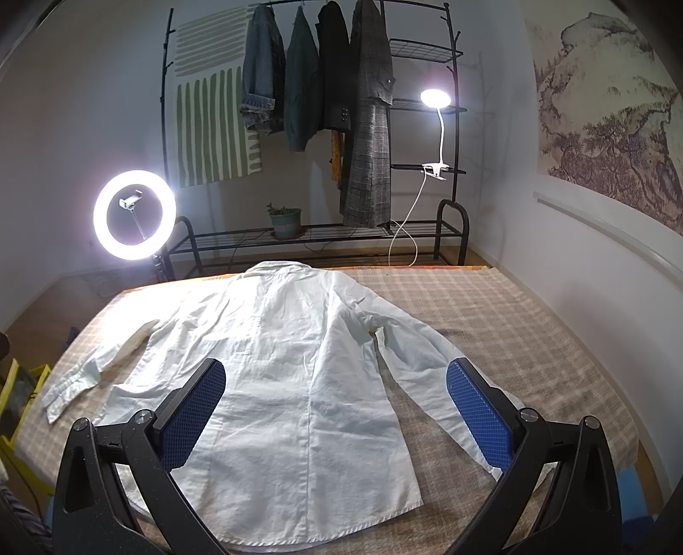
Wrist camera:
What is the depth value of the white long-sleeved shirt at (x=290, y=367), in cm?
Roughly 37.6 cm.
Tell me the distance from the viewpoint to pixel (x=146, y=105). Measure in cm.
I'd estimate 106.1 cm.
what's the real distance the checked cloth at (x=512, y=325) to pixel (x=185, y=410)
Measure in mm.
Straight line: 556 mm.
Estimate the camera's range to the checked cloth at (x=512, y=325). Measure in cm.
Estimated at 44.3 cm.
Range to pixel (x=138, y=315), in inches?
20.6 in.
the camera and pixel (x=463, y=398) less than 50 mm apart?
no
